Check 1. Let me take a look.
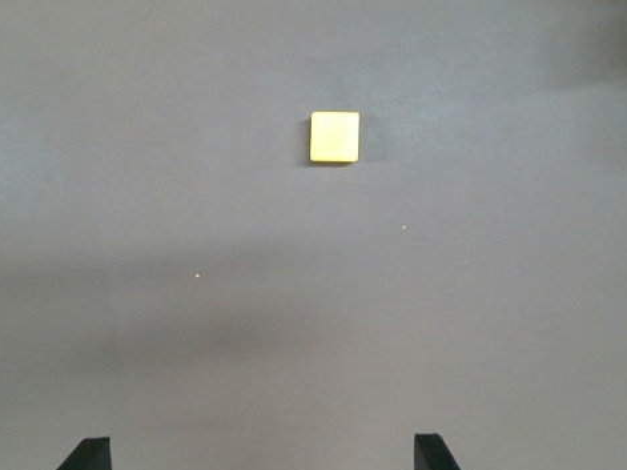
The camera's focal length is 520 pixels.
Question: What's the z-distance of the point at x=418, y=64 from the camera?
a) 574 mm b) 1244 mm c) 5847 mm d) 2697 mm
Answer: a) 574 mm

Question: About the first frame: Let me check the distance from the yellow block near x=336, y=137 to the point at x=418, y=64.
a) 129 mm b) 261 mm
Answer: a) 129 mm

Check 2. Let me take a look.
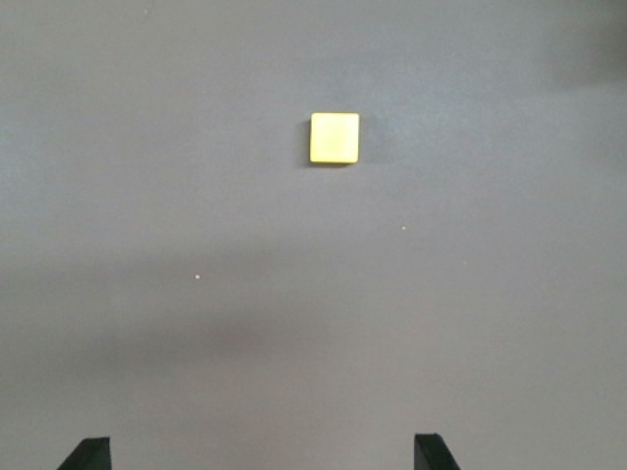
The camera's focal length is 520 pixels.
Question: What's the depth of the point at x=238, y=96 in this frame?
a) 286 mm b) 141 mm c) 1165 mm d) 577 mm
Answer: d) 577 mm

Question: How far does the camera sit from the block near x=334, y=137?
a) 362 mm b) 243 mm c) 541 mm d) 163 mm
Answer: c) 541 mm

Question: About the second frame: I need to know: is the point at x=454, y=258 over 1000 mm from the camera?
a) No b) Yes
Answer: a) No

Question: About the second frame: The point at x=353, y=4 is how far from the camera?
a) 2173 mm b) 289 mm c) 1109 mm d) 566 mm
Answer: d) 566 mm

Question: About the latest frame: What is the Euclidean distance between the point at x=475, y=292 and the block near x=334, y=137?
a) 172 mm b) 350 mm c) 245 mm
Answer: c) 245 mm

